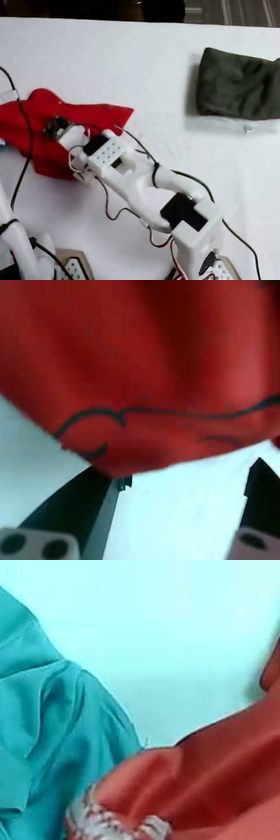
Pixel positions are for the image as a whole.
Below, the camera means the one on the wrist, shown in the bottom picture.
What depth would a depth sensor at the camera report for the spot at pixel column 152, row 583? Use mm. Return JSON. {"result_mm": 290}
Straight-line distance, the spot at pixel column 106, row 650 to the spot at pixel column 152, row 583? Use mm. Return JSON. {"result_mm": 35}
Camera-to-spot at pixel column 146, row 654 range? Use mm. Return JSON. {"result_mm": 280}
I'd like the distance from the camera to the spot at pixel column 16, row 619. Use mm. Return JSON. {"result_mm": 288}
Estimate the distance between the camera and the spot at pixel column 106, row 650. Use mm. Return JSON. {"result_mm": 284}
